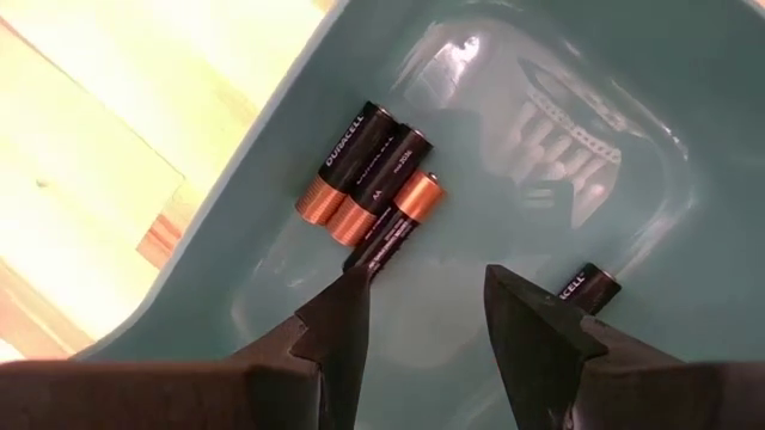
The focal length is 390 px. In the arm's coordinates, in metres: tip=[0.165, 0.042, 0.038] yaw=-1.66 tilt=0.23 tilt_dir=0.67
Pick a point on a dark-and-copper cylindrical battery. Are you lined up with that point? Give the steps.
Dark-and-copper cylindrical battery: at (421, 195)
Going straight down, the gripper lands at: (432, 244)
Gap right in the image ≈ -0.004 m
Gap up in the image ≈ 0.021 m
Image right, in the arm's axes = (cos(yaw), sin(yaw)) = (cos(-1.66), sin(-1.66)) = (-0.089, -0.996)
Image up, in the arm's axes = (-sin(yaw), cos(yaw)) = (0.996, -0.089)
Move = gap right × image right + gap up × image up = -0.004 × (-0.089, -0.996) + 0.021 × (0.996, -0.089) = (0.021, 0.002) m
Goal = tip + move = (0.165, 0.042) + (0.021, 0.002) = (0.186, 0.044) m
Distance to move = √(0.021² + 0.002²) = 0.021 m
Lined up (within 0.02 m)? 0.021 ≥ 0.02, so no
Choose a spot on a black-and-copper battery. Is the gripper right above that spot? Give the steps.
Black-and-copper battery: at (371, 130)
Going straight down, the gripper lands at: (432, 244)
Gap right in the image ≈ -0.023 m
Gap up in the image ≈ 0.043 m
Image right, in the arm's axes = (cos(yaw), sin(yaw)) = (cos(-1.66), sin(-1.66)) = (-0.089, -0.996)
Image up, in the arm's axes = (-sin(yaw), cos(yaw)) = (0.996, -0.089)
Move = gap right × image right + gap up × image up = -0.023 × (-0.089, -0.996) + 0.043 × (0.996, -0.089) = (0.045, 0.019) m
Goal = tip + move = (0.165, 0.042) + (0.045, 0.019) = (0.210, 0.061) m
Distance to move = √(0.045² + 0.019²) = 0.049 m
Lined up (within 0.02 m)? 0.049 ≥ 0.02, so no
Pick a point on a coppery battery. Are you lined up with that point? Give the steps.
Coppery battery: at (591, 290)
Going straight down, the gripper lands at: (432, 244)
Gap right in the image ≈ 0.058 m
Gap up in the image ≈ -0.013 m
Image right, in the arm's axes = (cos(yaw), sin(yaw)) = (cos(-1.66), sin(-1.66)) = (-0.089, -0.996)
Image up, in the arm's axes = (-sin(yaw), cos(yaw)) = (0.996, -0.089)
Move = gap right × image right + gap up × image up = 0.058 × (-0.089, -0.996) + (-0.013) × (0.996, -0.089) = (-0.018, -0.057) m
Goal = tip + move = (0.165, 0.042) + (-0.018, -0.057) = (0.147, -0.015) m
Distance to move = √((-0.018)² + (-0.057)²) = 0.060 m
Lined up (within 0.02 m)? 0.060 ≥ 0.02, so no
